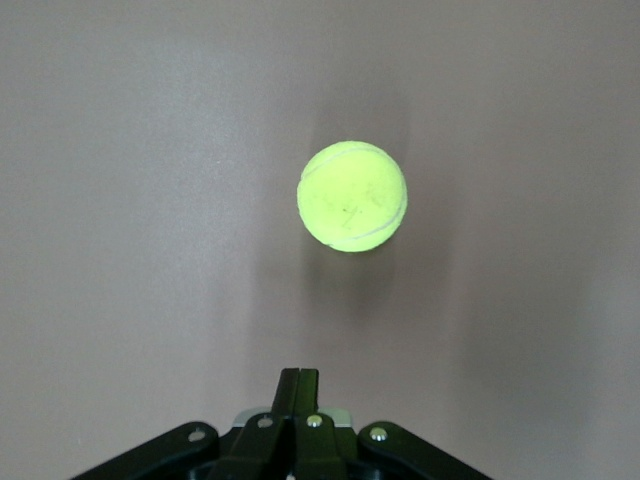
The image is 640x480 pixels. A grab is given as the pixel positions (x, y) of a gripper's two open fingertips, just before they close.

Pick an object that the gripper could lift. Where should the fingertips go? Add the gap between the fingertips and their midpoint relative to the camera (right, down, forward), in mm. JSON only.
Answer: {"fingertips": [[336, 127], [362, 265]], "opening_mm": 86, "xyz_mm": [16, -29, 239]}

